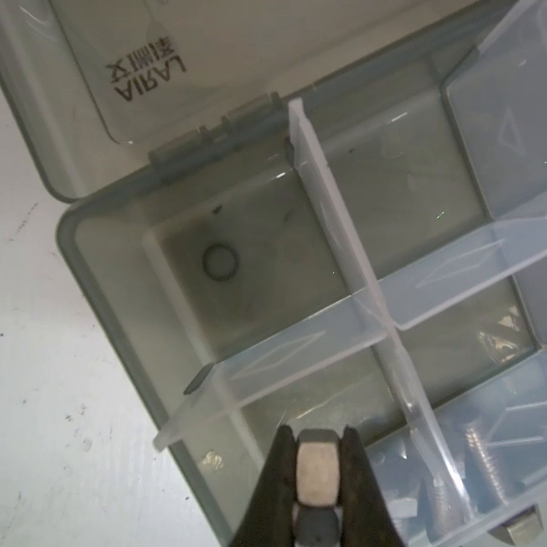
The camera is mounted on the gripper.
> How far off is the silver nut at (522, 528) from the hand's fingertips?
105 mm away.
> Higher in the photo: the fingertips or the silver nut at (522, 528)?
In the photo, the fingertips appear higher than the silver nut at (522, 528).
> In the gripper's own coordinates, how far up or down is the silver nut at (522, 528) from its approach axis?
You'd move 61 mm down.
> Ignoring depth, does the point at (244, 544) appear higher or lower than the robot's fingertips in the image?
In the image, the point at (244, 544) appears lower than the robot's fingertips.
